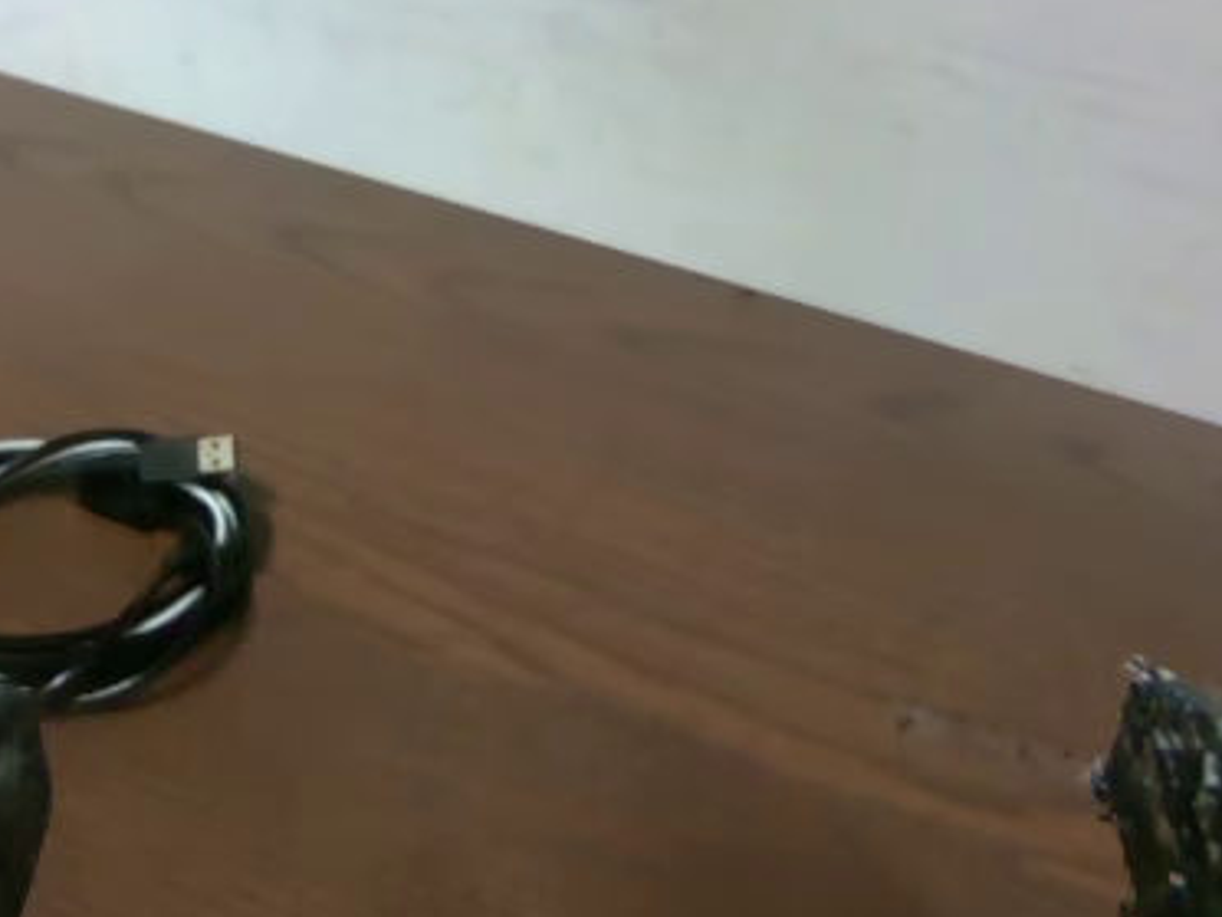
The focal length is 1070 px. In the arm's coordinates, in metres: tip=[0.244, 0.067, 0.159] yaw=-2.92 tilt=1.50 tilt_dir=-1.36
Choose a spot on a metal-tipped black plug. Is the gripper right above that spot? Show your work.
Metal-tipped black plug: pixel (202, 448)
Going straight down, the gripper lands: below the picture
Offset right in the picture ≈ -0.103 m
Offset up in the picture ≈ 0.239 m
Picture right, in the arm's axes = (cos(yaw), sin(yaw)) = (cos(-2.92), sin(-2.92)) = (-0.976, -0.220)
Picture up, in the arm's axes = (-sin(yaw), cos(yaw)) = (0.220, -0.976)
Move = offset right × picture right + offset up × picture up = -0.103 × (-0.976, -0.220) + 0.239 × (0.220, -0.976) = (0.153, -0.211) m
New position = tip + move = (0.244, 0.067) + (0.153, -0.211) = (0.397, -0.144) m
Length of the move = √(0.153² + (-0.211)²) = 0.261 m
Lined up (within 0.02 m)? 0.261 ≥ 0.02, so no
